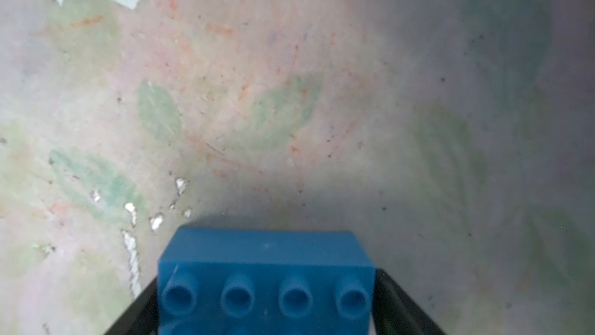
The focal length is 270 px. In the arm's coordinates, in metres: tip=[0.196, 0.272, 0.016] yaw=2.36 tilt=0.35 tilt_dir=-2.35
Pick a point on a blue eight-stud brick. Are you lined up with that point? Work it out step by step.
Blue eight-stud brick: pixel (266, 278)
Where the gripper would land: (265, 282)
Gap right in the image ≈ 0.000 m
Gap up in the image ≈ 0.013 m
Image right, in the arm's axes = (cos(yaw), sin(yaw)) = (cos(2.36), sin(2.36)) = (-0.710, 0.704)
Image up, in the arm's axes = (-sin(yaw), cos(yaw)) = (-0.704, -0.710)
Move = gap right × image right + gap up × image up = 0.000 × (-0.710, 0.704) + 0.013 × (-0.704, -0.710) = (-0.009, -0.009) m
Target = tip + move = (0.196, 0.272) + (-0.009, -0.009) = (0.187, 0.263) m
Length of the move = √((-0.009)² + (-0.009)²) = 0.013 m
Lined up (within 0.02 m)? 0.013 < 0.02, so yes
